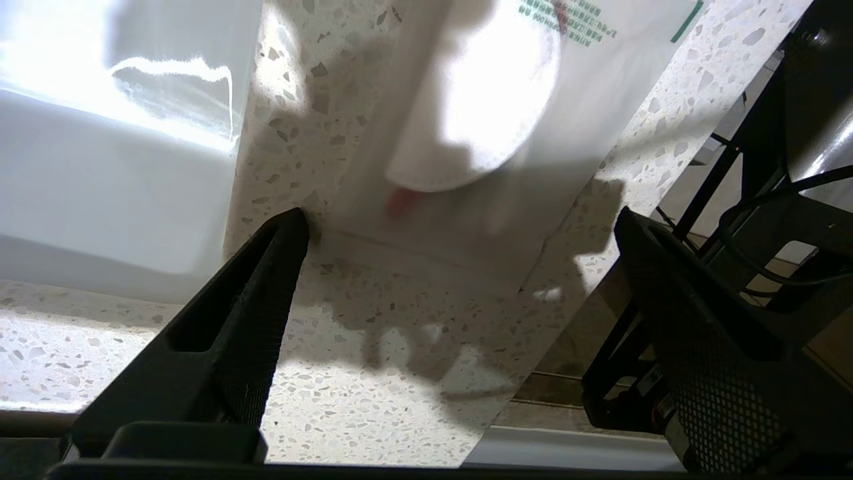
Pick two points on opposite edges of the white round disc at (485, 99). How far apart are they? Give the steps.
Physical span ≈ 3.3 cm
Endpoints: (424, 74), (538, 121)
Span in pixels = √((538 − 424)² + (121 − 74)²) = 123 px
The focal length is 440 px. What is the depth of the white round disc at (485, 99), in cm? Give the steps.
Distance from the camera = focal length × physical span / span in pixels = 440 × 3.3 / 123 = 11.8 cm
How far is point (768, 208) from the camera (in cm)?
24.5
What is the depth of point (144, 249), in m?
0.150
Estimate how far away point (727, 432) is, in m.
0.080
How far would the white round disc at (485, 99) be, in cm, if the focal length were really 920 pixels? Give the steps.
Distance from the camera = focal length × physical span / span in pixels = 920 × 3.3 / 123 = 24.7 cm
